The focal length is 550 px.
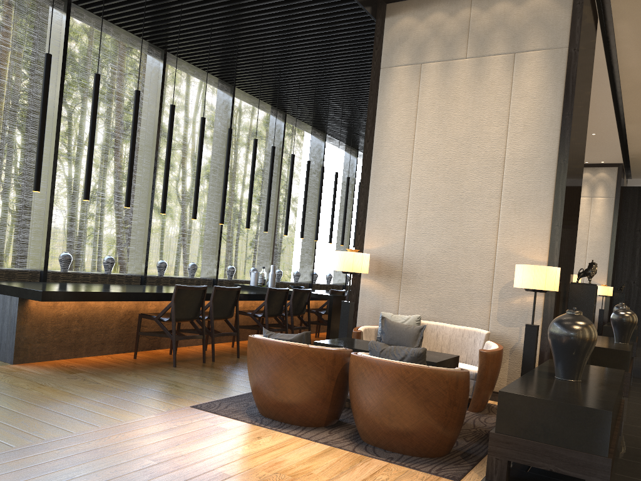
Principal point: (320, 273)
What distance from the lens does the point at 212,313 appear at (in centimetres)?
607

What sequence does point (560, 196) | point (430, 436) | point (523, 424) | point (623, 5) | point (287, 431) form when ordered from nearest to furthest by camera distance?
1. point (523, 424)
2. point (430, 436)
3. point (287, 431)
4. point (560, 196)
5. point (623, 5)

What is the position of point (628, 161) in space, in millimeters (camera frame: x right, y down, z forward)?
(7448, -2696, 13414)

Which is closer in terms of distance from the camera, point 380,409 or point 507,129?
point 380,409

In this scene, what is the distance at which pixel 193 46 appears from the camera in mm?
7503

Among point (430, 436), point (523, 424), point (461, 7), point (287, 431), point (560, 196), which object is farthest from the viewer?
point (461, 7)

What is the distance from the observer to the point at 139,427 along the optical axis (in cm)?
354

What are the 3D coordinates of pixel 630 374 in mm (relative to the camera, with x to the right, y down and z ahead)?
(3563, 1158, 6366)

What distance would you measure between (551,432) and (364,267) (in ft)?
9.84

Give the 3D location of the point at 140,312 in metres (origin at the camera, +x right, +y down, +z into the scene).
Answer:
(-2.01, 0.43, 6.20)

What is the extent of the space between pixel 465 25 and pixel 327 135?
6.19 m

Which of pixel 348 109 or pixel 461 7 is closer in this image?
pixel 461 7

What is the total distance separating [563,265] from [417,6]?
3.13 metres

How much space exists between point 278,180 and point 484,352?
6.45 m

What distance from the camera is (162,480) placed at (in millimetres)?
2743

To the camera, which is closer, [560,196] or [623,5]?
[560,196]

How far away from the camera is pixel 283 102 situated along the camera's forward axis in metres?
9.62

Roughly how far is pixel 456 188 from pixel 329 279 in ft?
23.1

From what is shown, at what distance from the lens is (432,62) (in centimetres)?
582

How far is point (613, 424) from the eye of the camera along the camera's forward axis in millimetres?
3133

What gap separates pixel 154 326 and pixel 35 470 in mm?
3726

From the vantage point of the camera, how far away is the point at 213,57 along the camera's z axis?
310 inches

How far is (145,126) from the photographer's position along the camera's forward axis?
7.61 m
